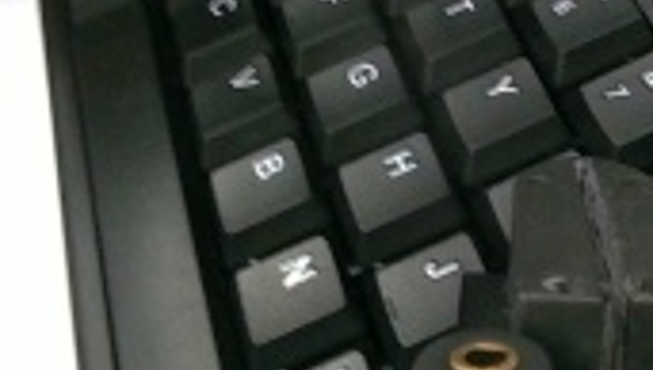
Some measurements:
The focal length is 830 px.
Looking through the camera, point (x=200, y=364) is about 12.2 cm away.
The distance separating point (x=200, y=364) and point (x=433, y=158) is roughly 4.4 cm.
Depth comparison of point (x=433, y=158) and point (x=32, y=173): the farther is point (x=32, y=173).
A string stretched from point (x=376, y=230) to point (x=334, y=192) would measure 1.3 cm.
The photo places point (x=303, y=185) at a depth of 13.0 cm.
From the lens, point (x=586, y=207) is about 7.8 cm away.
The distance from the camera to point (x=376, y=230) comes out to 12.1 cm.
